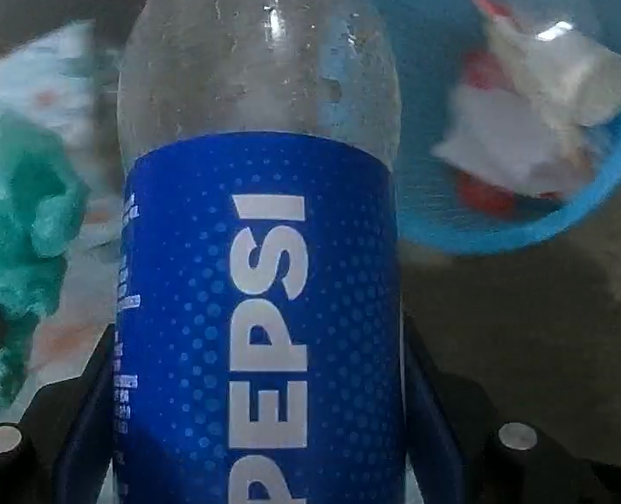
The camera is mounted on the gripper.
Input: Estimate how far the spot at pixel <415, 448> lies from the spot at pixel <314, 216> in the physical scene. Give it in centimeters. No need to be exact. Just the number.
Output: 5
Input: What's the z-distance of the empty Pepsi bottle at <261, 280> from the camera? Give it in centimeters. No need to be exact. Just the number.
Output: 9
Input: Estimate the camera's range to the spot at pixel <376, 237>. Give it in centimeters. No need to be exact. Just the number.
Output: 10
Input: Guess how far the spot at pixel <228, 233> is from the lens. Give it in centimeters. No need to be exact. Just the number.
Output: 9
